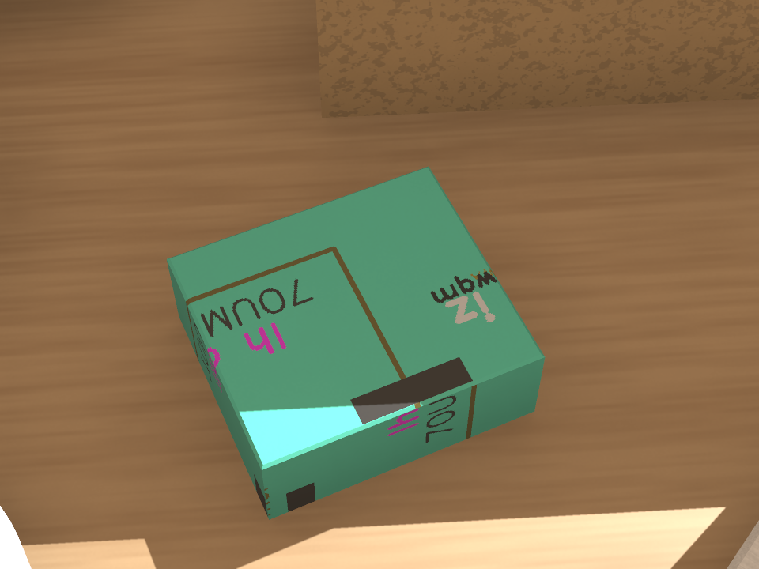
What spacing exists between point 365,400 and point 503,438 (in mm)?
47

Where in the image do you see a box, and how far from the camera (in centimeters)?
(354, 339), 35.1 centimeters

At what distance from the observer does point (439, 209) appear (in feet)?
1.228

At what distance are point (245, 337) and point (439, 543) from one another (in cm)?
7.2

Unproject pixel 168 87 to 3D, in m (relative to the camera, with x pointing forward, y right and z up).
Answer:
(0.440, -0.067, 0.063)

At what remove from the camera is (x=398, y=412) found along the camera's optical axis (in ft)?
1.113

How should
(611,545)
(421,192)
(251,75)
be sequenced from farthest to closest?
(251,75)
(421,192)
(611,545)

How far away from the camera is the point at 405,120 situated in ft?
1.417

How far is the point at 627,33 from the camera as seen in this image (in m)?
0.409

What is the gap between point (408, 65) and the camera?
0.415 meters

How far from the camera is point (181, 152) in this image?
424mm

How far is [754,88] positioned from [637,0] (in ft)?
0.194

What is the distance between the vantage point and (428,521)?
0.355 meters

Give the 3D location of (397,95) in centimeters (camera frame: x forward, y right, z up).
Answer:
(42.6, 0.5, 5.9)

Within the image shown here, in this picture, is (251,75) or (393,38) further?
(251,75)

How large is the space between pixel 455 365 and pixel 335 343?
0.031 meters

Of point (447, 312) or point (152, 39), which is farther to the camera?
point (152, 39)

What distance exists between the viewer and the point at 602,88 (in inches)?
16.88
